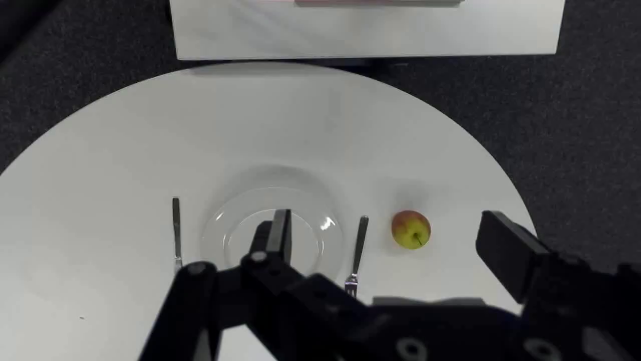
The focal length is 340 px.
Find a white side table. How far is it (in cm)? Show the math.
Pixel: (361, 35)
Edges: (174, 30), (560, 30)
Apparent size = 560 - 174 = 386 px
Physical size ≈ 58.6 cm
Depth = focal length × physical size / apparent size = 340 × 58.6 / 386 = 51.6 cm
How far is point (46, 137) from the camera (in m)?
0.534
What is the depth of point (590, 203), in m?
1.495
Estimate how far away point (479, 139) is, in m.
1.366
